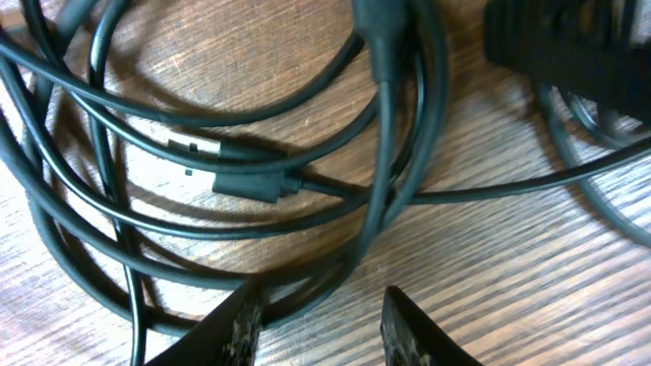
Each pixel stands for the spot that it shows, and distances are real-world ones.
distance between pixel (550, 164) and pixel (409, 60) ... 5 cm
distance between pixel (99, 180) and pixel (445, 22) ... 10 cm
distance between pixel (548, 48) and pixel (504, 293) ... 8 cm
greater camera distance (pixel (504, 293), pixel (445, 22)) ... Pixel (504, 293)
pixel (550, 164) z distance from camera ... 10 cm
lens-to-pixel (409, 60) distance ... 9 cm
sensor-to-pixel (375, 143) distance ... 9 cm
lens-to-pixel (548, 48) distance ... 7 cm
